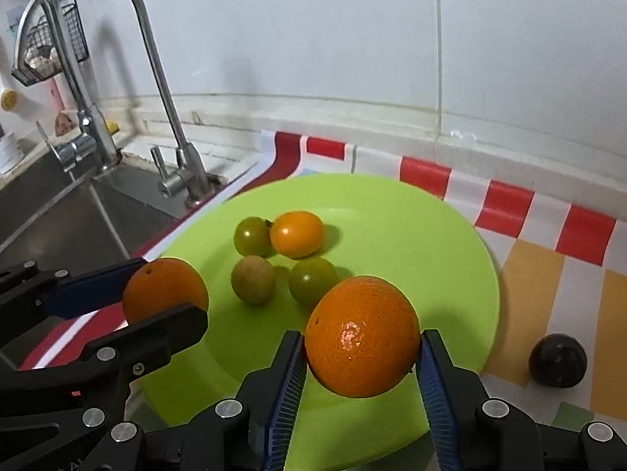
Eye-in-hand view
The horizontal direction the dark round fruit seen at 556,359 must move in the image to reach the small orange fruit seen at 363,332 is left.
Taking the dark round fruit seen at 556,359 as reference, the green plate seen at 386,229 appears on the left side in the photo.
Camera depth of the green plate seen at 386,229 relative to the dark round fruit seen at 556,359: farther.
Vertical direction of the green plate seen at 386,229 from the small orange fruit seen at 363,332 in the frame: up
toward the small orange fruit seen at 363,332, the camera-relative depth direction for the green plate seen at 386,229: closer
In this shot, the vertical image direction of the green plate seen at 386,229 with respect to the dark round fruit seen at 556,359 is up.
